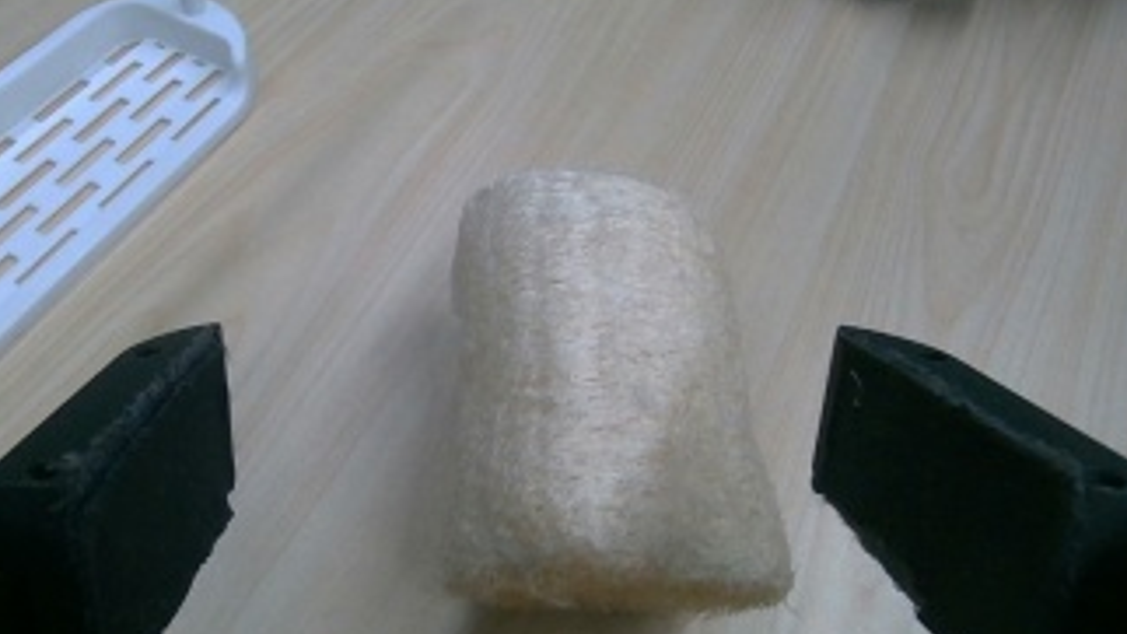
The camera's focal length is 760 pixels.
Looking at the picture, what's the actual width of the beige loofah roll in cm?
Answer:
5.2 cm
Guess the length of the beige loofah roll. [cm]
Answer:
8.1 cm
